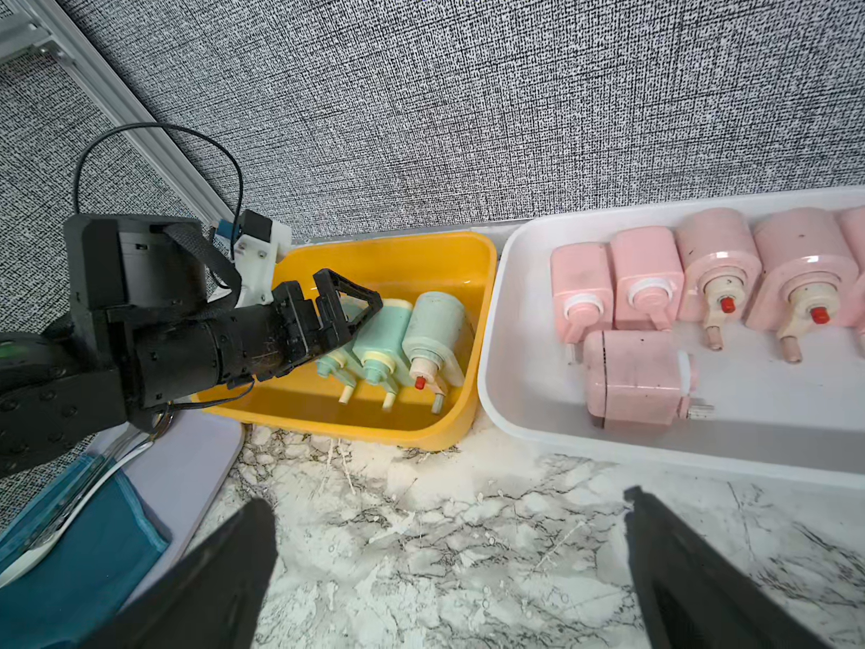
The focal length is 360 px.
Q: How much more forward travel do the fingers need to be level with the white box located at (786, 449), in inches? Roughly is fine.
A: 6 in
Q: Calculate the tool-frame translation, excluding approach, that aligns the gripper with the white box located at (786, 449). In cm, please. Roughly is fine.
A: 26 cm to the right, 13 cm down
